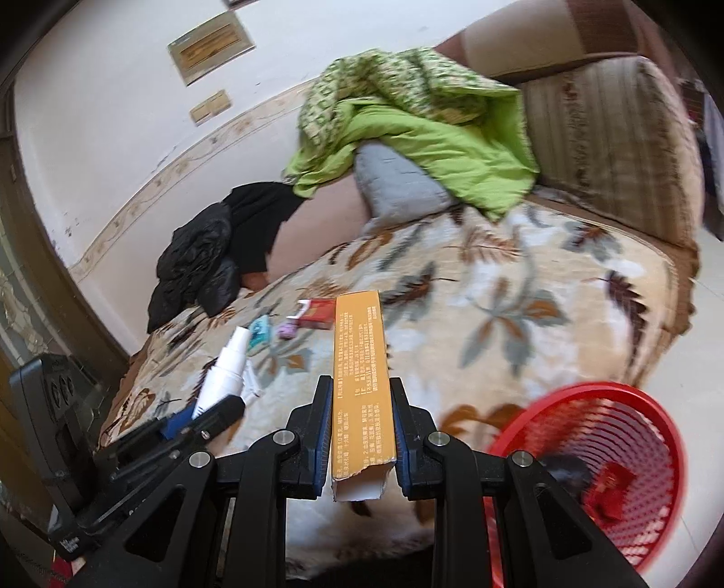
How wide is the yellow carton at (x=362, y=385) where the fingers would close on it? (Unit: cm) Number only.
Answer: 2.2
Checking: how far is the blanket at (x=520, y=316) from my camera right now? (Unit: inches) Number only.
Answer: 11.8
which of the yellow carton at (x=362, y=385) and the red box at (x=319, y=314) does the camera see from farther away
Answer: red box
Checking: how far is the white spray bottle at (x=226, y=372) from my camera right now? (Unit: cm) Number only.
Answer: 17.9
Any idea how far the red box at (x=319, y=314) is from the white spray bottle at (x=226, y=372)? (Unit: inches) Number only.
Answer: 12.4
